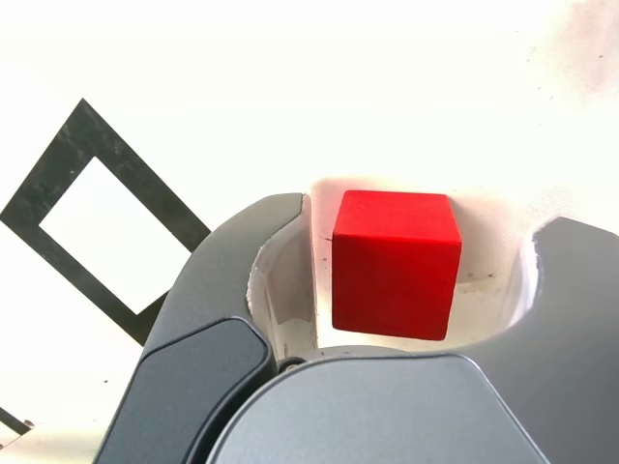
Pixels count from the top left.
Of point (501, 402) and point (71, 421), point (501, 402) is higher.
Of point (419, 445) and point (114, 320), point (114, 320) is lower.
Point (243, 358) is 102 millimetres above the tabletop.
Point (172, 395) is 109 millimetres above the tabletop.
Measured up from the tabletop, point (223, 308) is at 91 millimetres.
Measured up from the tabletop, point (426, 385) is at 105 millimetres.
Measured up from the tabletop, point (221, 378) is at 106 millimetres.
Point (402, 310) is 43 millimetres above the tabletop.
